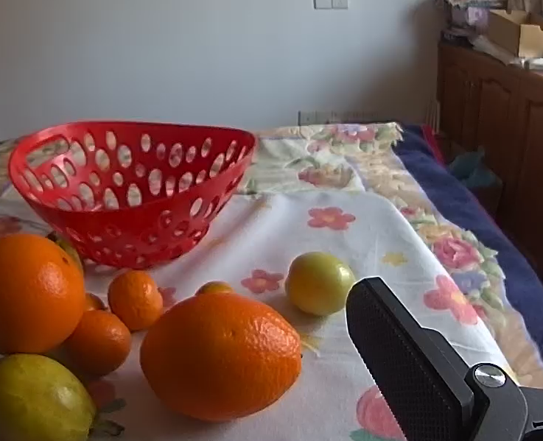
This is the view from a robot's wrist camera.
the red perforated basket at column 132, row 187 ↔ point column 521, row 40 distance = 158.5 cm
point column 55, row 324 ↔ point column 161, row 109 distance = 210.1 cm
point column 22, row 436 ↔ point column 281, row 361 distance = 14.6 cm
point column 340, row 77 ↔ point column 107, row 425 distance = 215.7 cm
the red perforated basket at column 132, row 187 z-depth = 51.1 cm
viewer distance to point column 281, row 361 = 24.2 cm
